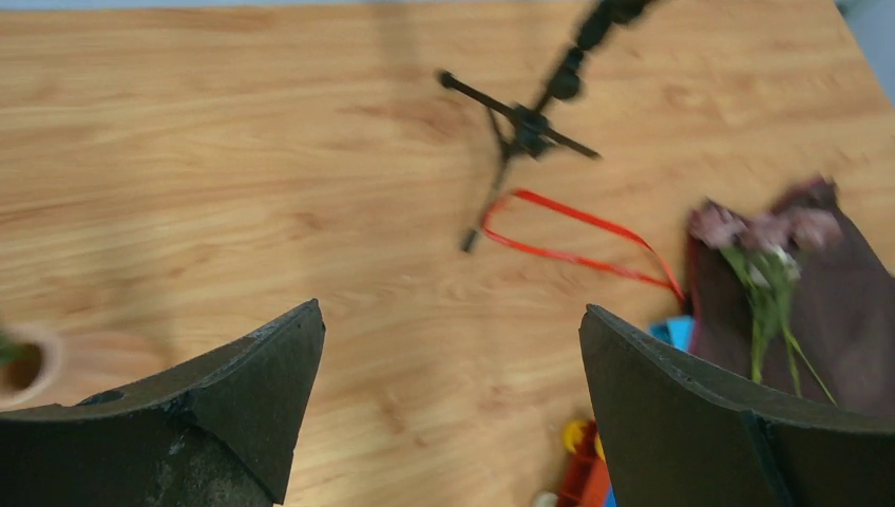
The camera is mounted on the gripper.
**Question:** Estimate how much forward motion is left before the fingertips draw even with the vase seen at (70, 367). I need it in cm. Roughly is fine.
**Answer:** 3

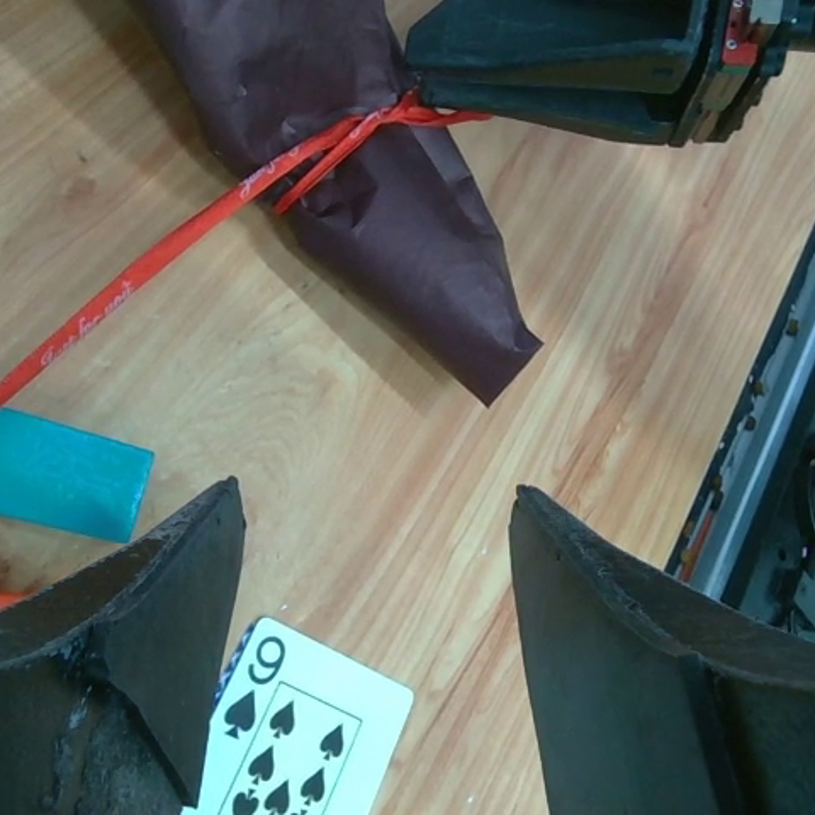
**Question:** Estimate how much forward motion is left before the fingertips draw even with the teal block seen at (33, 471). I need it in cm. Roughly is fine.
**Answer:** 2

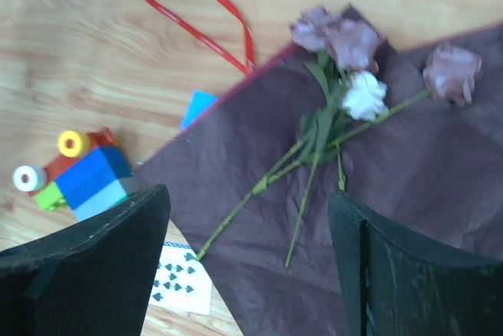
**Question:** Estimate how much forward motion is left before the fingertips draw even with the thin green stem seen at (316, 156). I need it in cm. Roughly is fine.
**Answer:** 11

